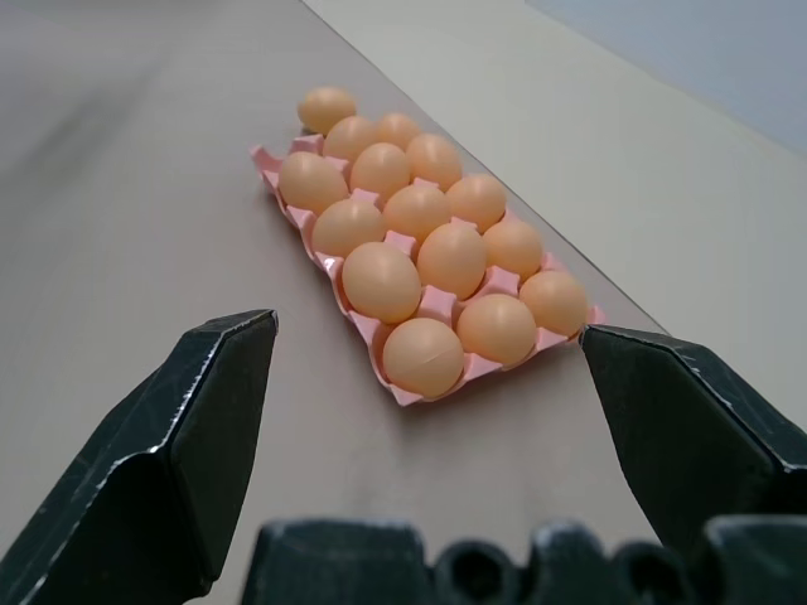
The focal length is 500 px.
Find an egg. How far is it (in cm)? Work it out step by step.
Location: (424, 358)
Edge pixels: (385, 343), (461, 368)
Size in pixels = sqrt((461 - 385)^2 + (368 - 343)^2) = 80 px
Physical size: about 3.9 cm
Distance from the camera = focal length * physical size / size in pixels = 500 * 3.9 / 80 = 24.4 cm
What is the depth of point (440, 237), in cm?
28.6
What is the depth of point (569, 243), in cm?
37.3
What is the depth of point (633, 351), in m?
0.083
